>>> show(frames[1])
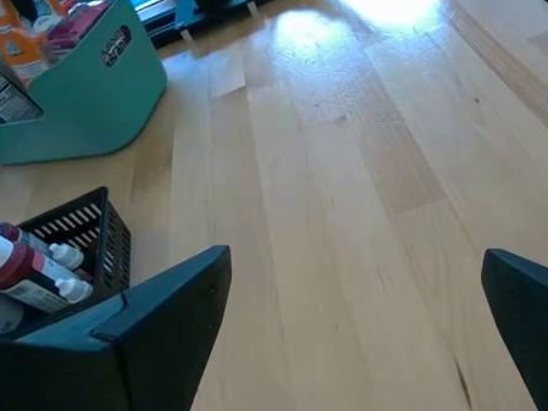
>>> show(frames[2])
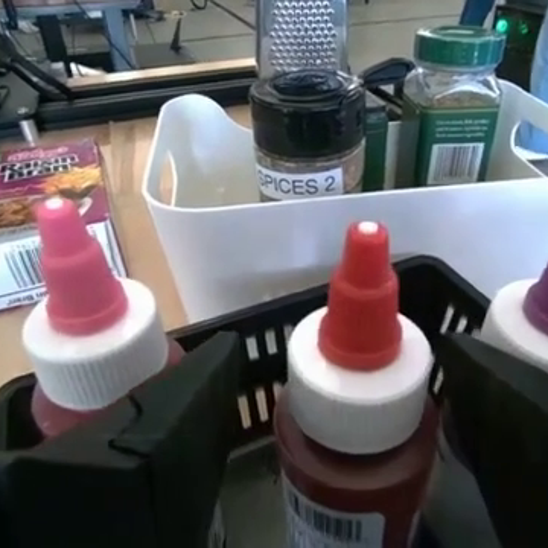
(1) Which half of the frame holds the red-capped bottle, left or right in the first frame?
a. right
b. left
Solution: b.
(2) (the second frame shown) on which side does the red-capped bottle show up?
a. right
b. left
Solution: a.
